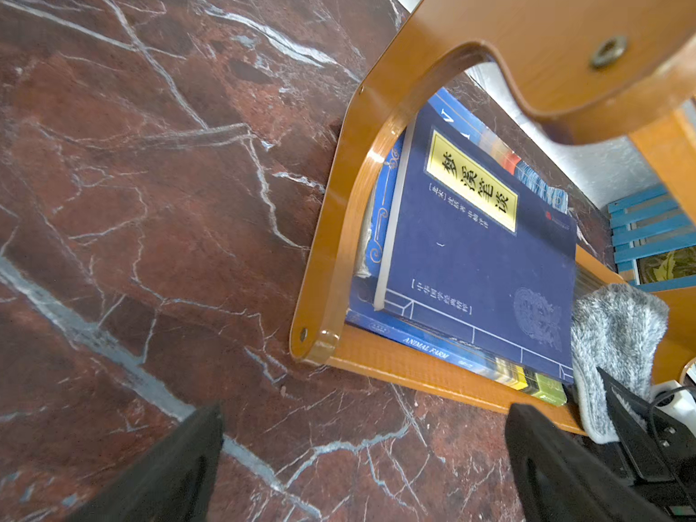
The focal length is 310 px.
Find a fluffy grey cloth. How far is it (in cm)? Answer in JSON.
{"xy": [621, 319], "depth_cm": 27.8}
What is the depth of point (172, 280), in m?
0.14
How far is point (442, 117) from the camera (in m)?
0.21
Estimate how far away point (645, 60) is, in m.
0.06
